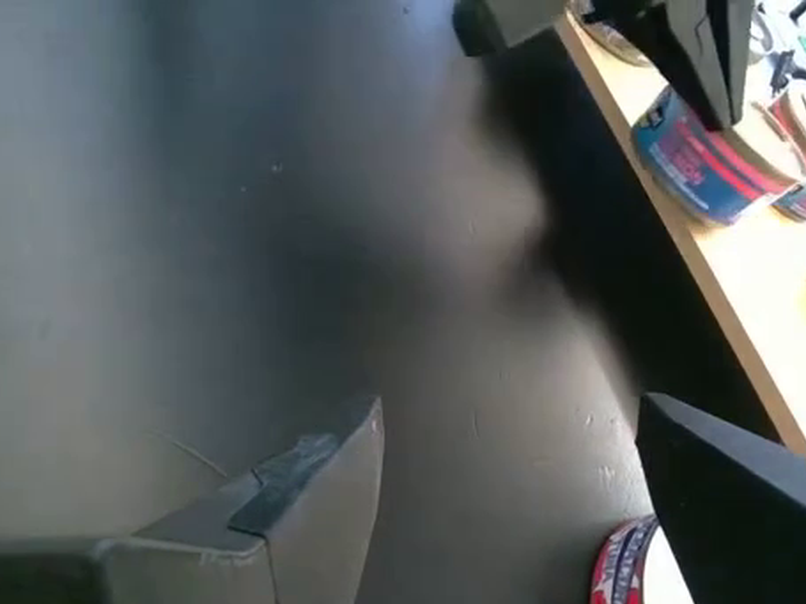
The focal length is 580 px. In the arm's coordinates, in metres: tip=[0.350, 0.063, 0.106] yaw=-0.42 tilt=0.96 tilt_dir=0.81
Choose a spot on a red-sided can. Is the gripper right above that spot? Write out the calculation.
Red-sided can: pixel (622, 576)
Where the gripper would land: (352, 523)
Gap right in the image: about 0.100 m
Gap up in the image: about -0.013 m
Image right, in the arm's axes = (cos(yaw), sin(yaw)) = (cos(-0.42), sin(-0.42)) = (0.913, -0.408)
Image up, in the arm's axes = (-sin(yaw), cos(yaw)) = (0.408, 0.913)
Move = gap right * image right + gap up * image up = 0.100 * (0.913, -0.408) + (-0.013) * (0.408, 0.913) = (0.086, -0.053) m
Goal = tip + move = (0.350, 0.063) + (0.086, -0.053) = (0.436, 0.010) m
Length of the move = sqrt(0.086^2 + (-0.053)^2) = 0.101 m
Lined up (within 0.02 m)? 0.101 >= 0.02, so no
